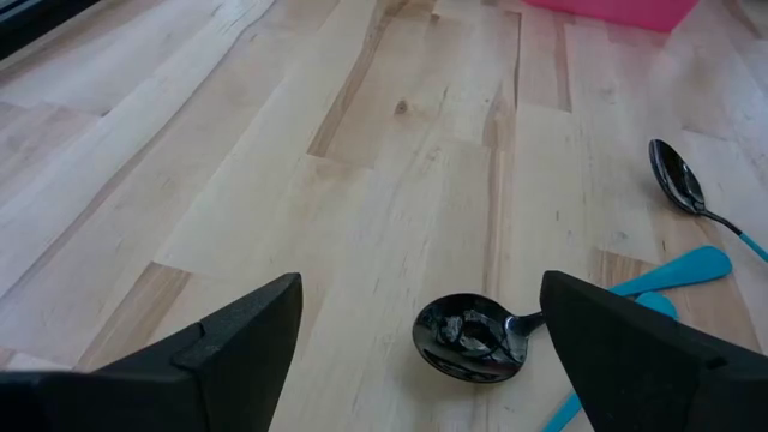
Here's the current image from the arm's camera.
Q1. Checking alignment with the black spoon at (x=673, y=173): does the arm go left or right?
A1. Right

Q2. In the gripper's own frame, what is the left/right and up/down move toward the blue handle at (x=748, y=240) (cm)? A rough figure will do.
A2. 20 centimeters right, 3 centimeters down

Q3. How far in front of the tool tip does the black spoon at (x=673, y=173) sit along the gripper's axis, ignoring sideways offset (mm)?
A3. 145 millimeters

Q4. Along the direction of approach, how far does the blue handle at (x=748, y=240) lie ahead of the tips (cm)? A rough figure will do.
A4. 11 centimeters

